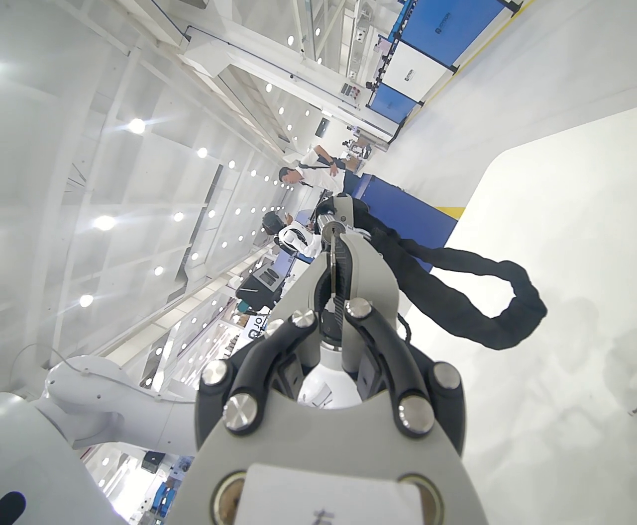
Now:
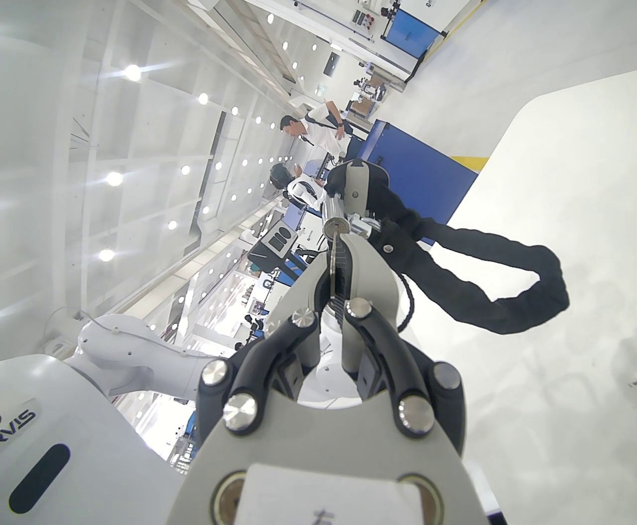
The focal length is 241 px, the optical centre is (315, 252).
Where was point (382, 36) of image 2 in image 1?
[367, 104]
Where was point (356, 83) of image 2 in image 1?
[344, 144]
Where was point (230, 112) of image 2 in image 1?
[227, 165]
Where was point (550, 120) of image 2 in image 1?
[520, 167]
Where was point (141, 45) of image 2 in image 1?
[147, 103]
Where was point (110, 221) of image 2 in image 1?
[95, 265]
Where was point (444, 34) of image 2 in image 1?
[421, 103]
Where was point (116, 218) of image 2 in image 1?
[102, 261]
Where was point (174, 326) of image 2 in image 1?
[148, 381]
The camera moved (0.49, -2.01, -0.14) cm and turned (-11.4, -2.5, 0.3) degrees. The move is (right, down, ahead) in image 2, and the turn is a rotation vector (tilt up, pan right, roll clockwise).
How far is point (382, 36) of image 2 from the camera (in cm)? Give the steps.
Same point in image 1: (367, 104)
Lens distortion: too large to triangulate
Depth ≈ 418.4 cm
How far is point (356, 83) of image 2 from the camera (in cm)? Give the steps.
Same point in image 1: (344, 144)
Lens distortion: small
Without the rotation = (344, 144) rotated by (11.4, 2.5, -0.3) degrees = (358, 79)
Parallax in y = 79 - 83 = -4 px, too small to triangulate
Depth ≈ 530.9 cm
